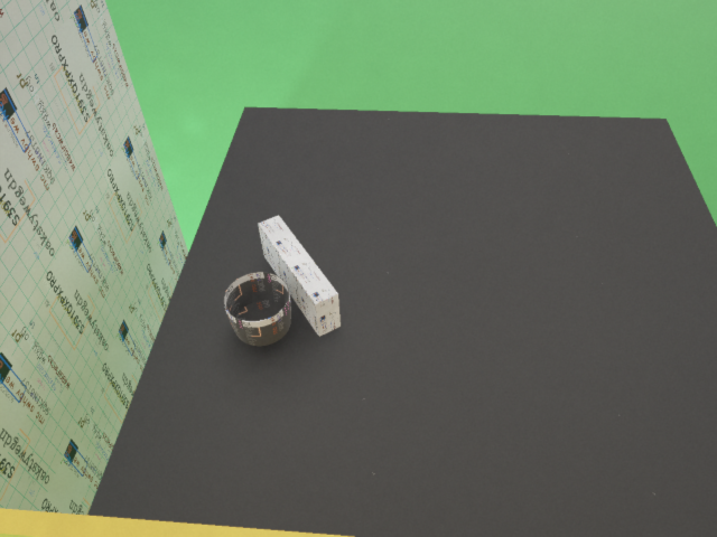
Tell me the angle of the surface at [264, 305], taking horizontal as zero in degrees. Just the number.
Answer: 2
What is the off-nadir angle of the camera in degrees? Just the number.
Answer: 43
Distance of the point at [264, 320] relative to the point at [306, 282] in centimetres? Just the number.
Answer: 9
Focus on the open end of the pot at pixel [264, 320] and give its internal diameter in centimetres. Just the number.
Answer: 11
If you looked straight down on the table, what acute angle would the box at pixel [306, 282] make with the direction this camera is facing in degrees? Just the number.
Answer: 29
